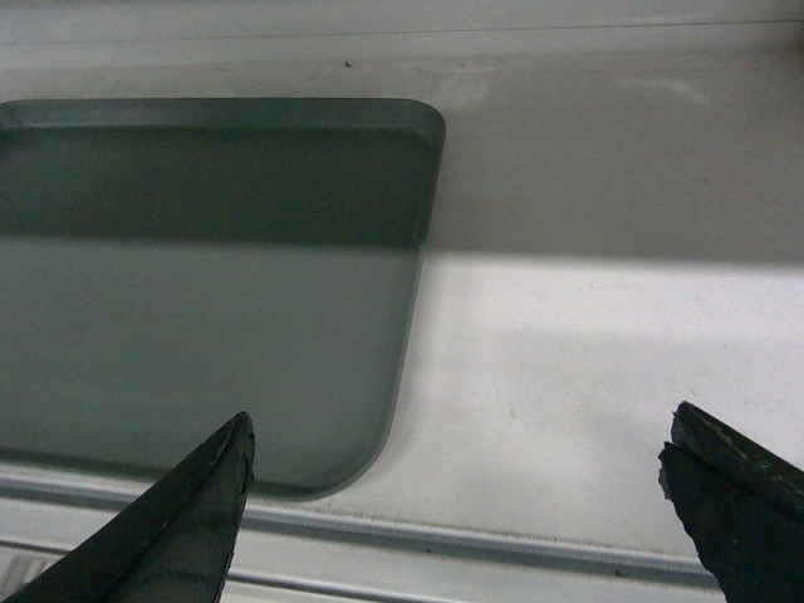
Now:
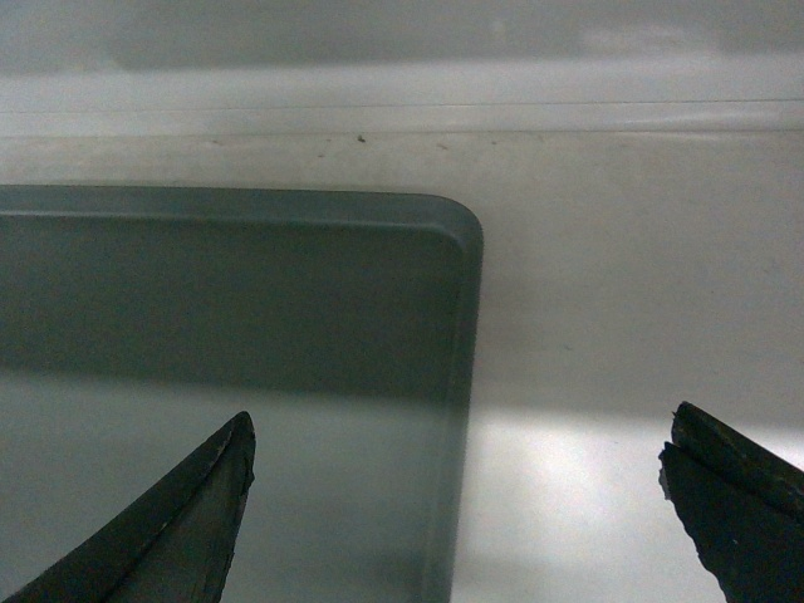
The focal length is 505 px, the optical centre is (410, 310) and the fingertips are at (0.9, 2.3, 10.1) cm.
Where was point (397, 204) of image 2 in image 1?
[375, 108]
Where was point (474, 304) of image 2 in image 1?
[434, 180]
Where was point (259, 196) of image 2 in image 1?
[254, 104]
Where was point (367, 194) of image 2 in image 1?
[350, 100]
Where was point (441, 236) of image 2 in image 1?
[411, 134]
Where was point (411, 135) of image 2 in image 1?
[391, 60]
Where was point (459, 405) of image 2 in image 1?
[417, 250]
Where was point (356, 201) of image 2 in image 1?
[339, 107]
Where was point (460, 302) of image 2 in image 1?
[423, 180]
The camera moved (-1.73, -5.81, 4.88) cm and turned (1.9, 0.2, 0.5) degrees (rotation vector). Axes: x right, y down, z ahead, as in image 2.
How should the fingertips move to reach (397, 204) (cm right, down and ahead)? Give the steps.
Same point in image 1: (375, 108)
Lens distortion: small
With the camera's turn undone = (375, 108) rotated by (-1.9, -0.2, -0.5) degrees = (372, 127)
Shift in y = 127 - 204 = -77 px
Pixels from centre = 127 - 310 = -183 px
Depth = (focal length * move down - pixels from centre * move ahead) / shift = (505 * (-5.81) - (-183) * 4.88) / (-77) = (-2934.05 - (-893.04)) / (-77) = -2041.01 / (-77) = 26.5 cm
Right of the camera = (x - centre x) * depth / focal length = (397 - 410) * 26.5 / 505 = -0.7 cm
Down from the camera = (y - centre y) * depth / focal length = (204 - 310) * 26.5 / 505 = -5.6 cm
From the fingertips = (right, down, depth) - fingertips = (-0.7, -5.6, 26.5) - (0.9, 2.3, 10.1) = (-1.6, -7.9, 16.4) cm
Between the fingers? no
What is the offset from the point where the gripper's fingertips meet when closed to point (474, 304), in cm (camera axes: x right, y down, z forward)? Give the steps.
Same point in image 1: (434, 180)
Lens distortion: small
With the camera's turn undone = (434, 180) rotated by (-1.9, -0.2, -0.5) degrees = (431, 198)
Shift in y = 198 - 304 = -106 px
Pixels from centre = 198 - 310 = -112 px
Depth = (focal length * move down - pixels from centre * move ahead) / shift = (505 * (-5.81) - (-112) * 4.88) / (-106) = (-2934.05 - (-546.56)) / (-106) = -2387.49 / (-106) = 22.5 cm
Right of the camera = (x - centre x) * depth / focal length = (474 - 410) * 22.5 / 505 = 2.9 cm
Down from the camera = (y - centre y) * depth / focal length = (304 - 310) * 22.5 / 505 = -0.3 cm
From the fingertips = (right, down, depth) - fingertips = (2.9, -0.3, 22.5) - (0.9, 2.3, 10.1) = (2.0, -2.6, 12.4) cm
Between the fingers? no
